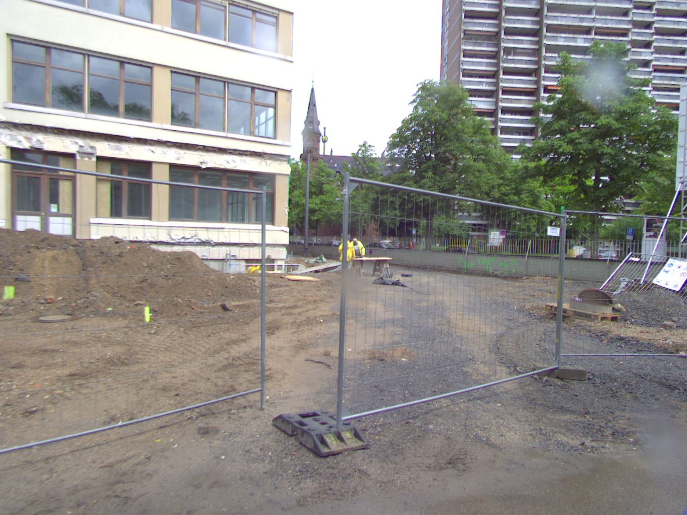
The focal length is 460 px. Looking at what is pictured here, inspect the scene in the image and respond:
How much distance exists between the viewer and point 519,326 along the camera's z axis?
8.62 m

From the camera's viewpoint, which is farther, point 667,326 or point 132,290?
point 132,290

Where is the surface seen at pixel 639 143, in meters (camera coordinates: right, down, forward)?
(13.62, -5.07, 20.65)

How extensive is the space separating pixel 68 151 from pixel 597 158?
2462 cm

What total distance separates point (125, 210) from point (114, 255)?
416 inches

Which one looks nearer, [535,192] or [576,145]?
[576,145]

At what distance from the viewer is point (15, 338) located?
627cm

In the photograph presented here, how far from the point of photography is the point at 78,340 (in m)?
6.26

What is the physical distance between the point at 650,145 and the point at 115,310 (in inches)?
893

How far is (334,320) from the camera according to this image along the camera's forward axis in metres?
8.90

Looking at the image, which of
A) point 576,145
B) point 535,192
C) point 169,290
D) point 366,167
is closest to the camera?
point 169,290

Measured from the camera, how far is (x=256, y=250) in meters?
23.1

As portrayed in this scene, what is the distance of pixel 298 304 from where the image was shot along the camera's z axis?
35.8ft

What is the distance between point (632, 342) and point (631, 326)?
1.40 m

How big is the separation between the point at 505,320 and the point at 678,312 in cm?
346

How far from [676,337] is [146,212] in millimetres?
20078

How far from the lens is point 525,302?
11293 mm

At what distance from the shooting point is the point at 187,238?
21.6 m

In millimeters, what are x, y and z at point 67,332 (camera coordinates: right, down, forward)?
(-3982, 1048, 6720)

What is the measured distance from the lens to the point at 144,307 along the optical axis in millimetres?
9364

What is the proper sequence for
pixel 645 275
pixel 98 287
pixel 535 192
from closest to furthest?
pixel 98 287, pixel 645 275, pixel 535 192

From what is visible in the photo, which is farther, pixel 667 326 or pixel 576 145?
pixel 576 145

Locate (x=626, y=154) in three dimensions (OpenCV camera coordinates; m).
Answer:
(12.59, -4.41, 19.96)
